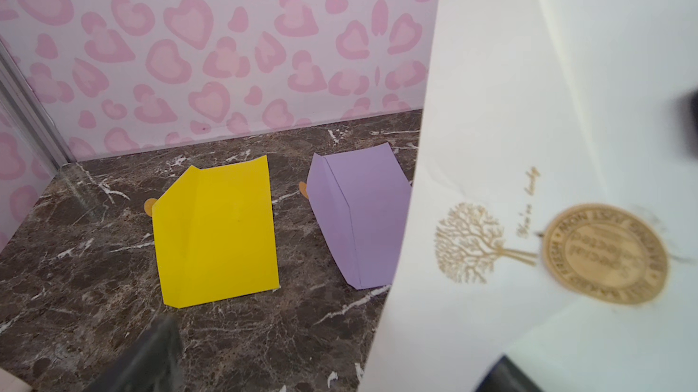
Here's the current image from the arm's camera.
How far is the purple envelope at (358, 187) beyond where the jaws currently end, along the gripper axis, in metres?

0.324 metres

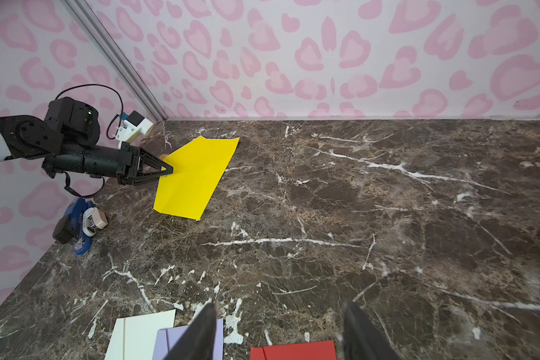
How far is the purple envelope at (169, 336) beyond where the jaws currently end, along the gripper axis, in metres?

0.147 metres

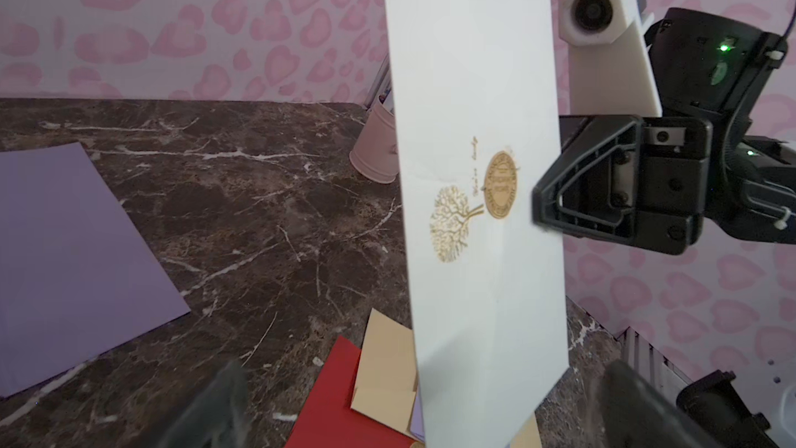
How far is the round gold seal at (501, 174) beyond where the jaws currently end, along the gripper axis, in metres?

0.068 metres

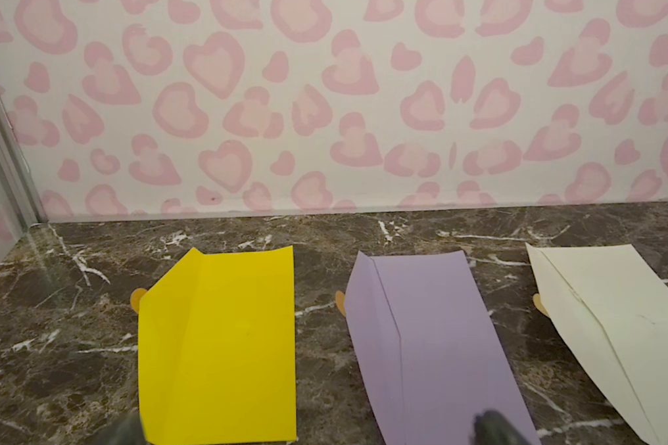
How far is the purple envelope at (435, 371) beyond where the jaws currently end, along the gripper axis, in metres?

0.220 metres

